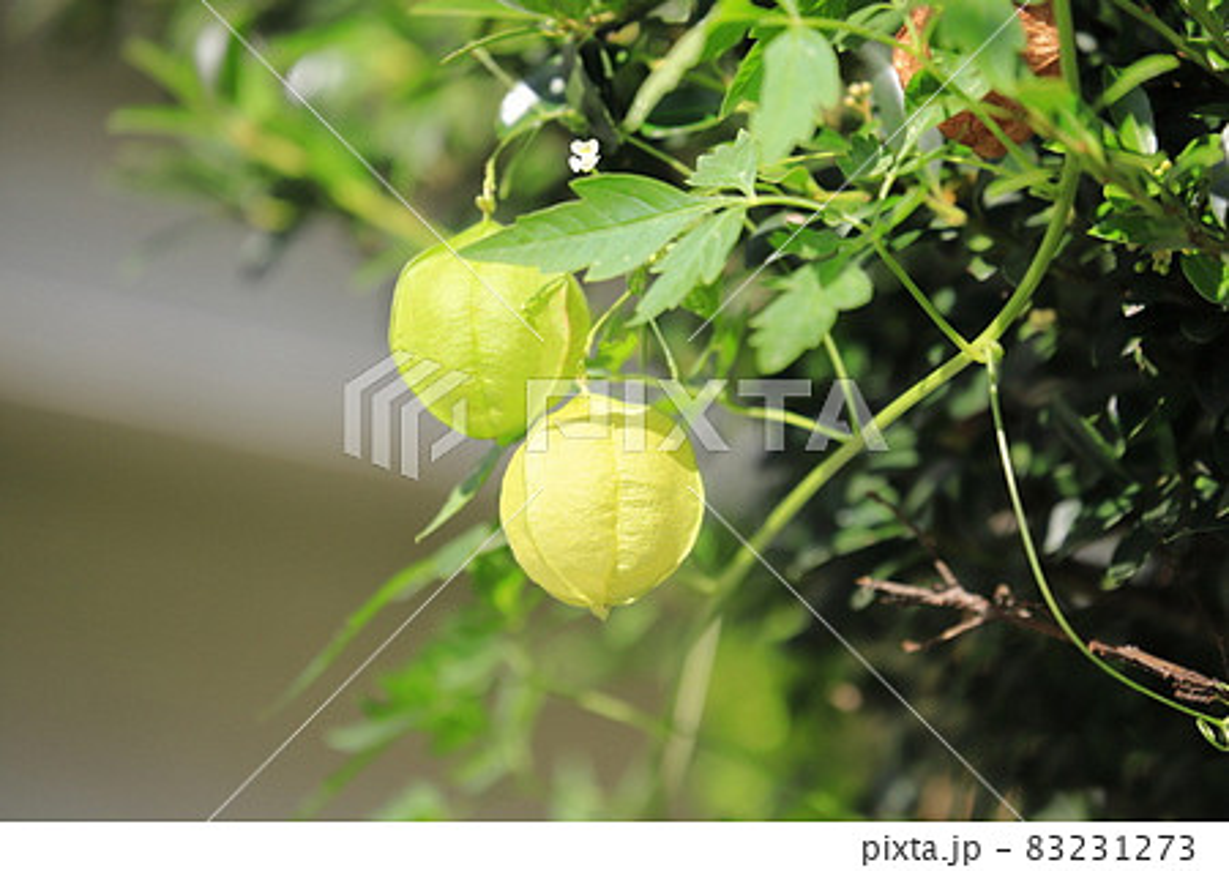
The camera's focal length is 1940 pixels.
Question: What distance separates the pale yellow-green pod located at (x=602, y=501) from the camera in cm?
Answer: Roughly 25.5 centimeters.

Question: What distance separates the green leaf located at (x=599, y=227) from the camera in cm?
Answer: Roughly 24.4 centimeters.

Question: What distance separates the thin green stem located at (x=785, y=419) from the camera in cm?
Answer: Roughly 29.8 centimeters.

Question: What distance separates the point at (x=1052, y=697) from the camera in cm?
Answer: Roughly 33.6 centimeters.

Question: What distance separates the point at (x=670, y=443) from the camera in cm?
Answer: Roughly 26.3 centimeters.

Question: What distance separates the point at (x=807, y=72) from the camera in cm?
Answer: Roughly 21.3 centimeters.

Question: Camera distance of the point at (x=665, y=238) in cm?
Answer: Estimated at 24.1 centimeters.

